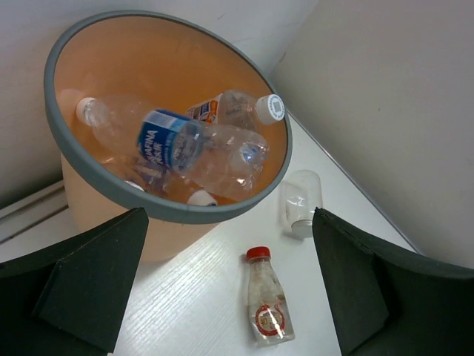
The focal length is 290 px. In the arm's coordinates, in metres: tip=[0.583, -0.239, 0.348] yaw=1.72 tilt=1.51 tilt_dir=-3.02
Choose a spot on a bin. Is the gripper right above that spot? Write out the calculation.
Bin: at (157, 57)
Spot straight below the gripper: (139, 322)
Error right in the picture ≈ -0.058 m (as if seen from straight overhead; perspective puts the point's pixel right of the landing spot)
Error up in the picture ≈ 0.252 m
Picture right, in the arm's axes = (cos(yaw), sin(yaw)) = (cos(1.72), sin(1.72)) = (-0.149, 0.989)
Picture up, in the arm's axes = (-sin(yaw), cos(yaw)) = (-0.989, -0.149)
Move = error right × picture right + error up × picture up = -0.058 × (-0.149, 0.989) + 0.252 × (-0.989, -0.149) = (-0.241, -0.095) m
New position = tip + move = (0.583, -0.239) + (-0.241, -0.095) = (0.342, -0.334) m
Distance to move = √((-0.241)² + (-0.095)²) = 0.259 m
Lined up (within 0.02 m)? 0.259 ≥ 0.02, so no
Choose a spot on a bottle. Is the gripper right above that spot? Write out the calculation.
Bottle: at (269, 315)
Spot straight below the gripper: (139, 322)
Error right in the picture ≈ 0.179 m
Error up in the picture ≈ 0.016 m
Picture right, in the arm's axes = (cos(yaw), sin(yaw)) = (cos(1.72), sin(1.72)) = (-0.149, 0.989)
Picture up, in the arm's axes = (-sin(yaw), cos(yaw)) = (-0.989, -0.149)
Move = error right × picture right + error up × picture up = 0.179 × (-0.149, 0.989) + 0.016 × (-0.989, -0.149) = (-0.042, 0.175) m
New position = tip + move = (0.583, -0.239) + (-0.042, 0.175) = (0.541, -0.064) m
Distance to move = √((-0.042)² + 0.175²) = 0.180 m
Lined up (within 0.02 m)? 0.180 ≥ 0.02, so no
